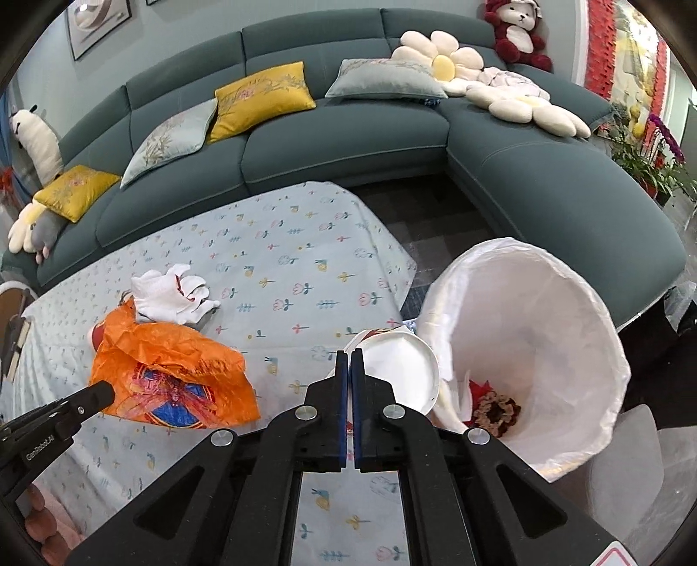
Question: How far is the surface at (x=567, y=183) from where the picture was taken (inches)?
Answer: approx. 17.9in

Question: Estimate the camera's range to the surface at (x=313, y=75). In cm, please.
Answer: approx. 94.3cm

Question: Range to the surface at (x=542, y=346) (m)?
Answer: approx. 0.331m

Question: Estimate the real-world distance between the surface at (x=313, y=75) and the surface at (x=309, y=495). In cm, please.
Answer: approx. 140.8cm

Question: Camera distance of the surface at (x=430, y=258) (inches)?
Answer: approx. 36.0in

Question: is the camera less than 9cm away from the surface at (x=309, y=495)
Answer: nope

